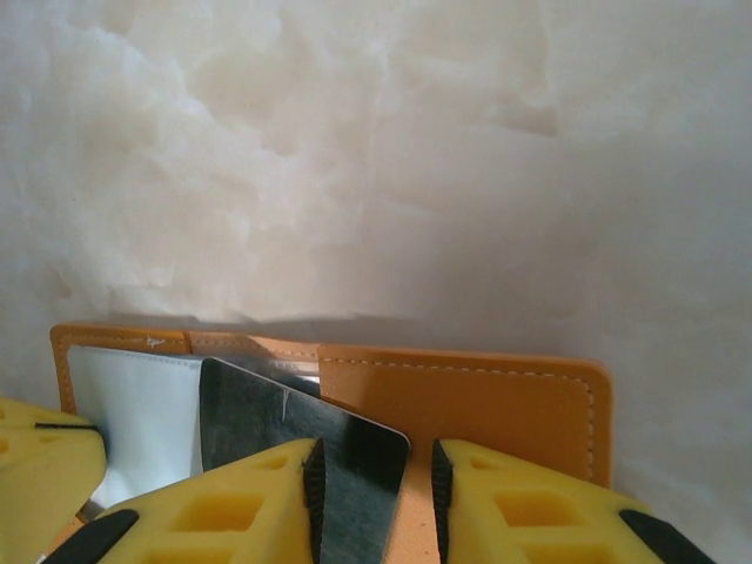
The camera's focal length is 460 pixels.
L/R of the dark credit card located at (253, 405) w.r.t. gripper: left
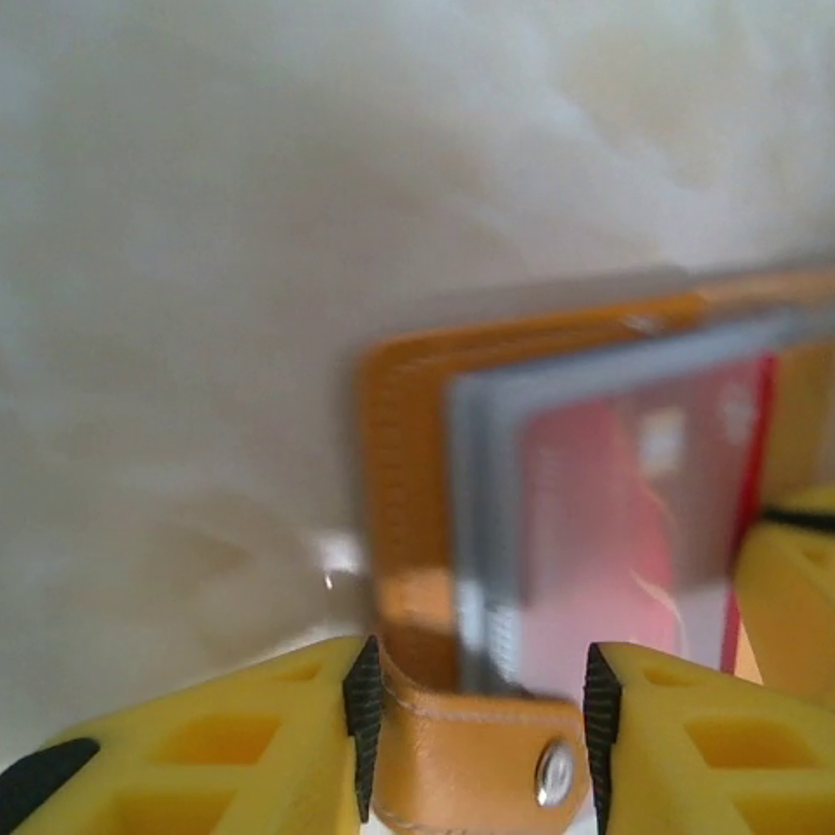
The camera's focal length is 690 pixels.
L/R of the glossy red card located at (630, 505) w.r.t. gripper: right
